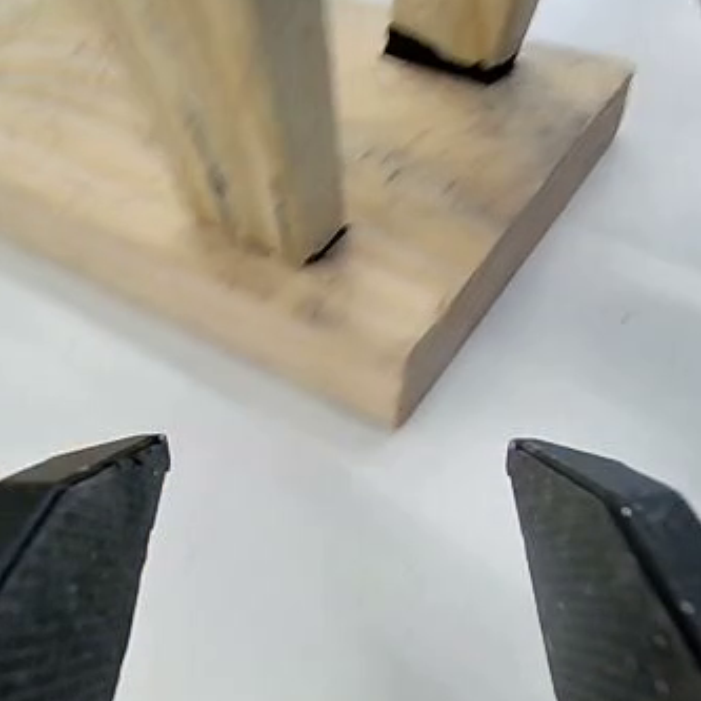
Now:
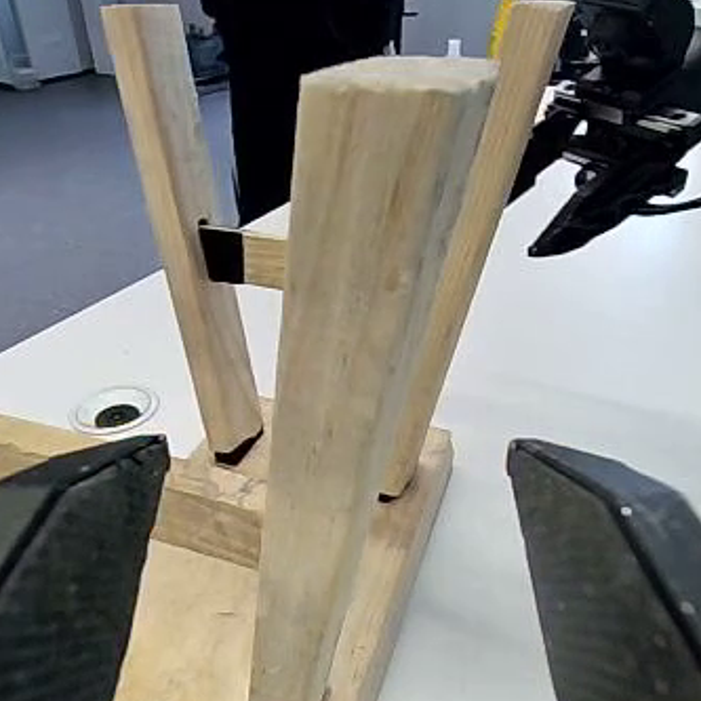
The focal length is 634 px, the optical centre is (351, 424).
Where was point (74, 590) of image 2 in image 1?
on the gripper
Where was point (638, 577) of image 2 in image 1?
on the gripper
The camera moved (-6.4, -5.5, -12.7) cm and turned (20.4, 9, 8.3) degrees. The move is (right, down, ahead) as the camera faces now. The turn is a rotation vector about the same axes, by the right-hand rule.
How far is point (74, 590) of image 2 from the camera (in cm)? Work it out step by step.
Match in image 1: it moves with the camera, so can't triangulate
Estimated depth ≈ 7.1 cm
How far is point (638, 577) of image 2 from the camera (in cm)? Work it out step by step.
Match in image 1: it moves with the camera, so can't triangulate
Estimated depth ≈ 6.2 cm
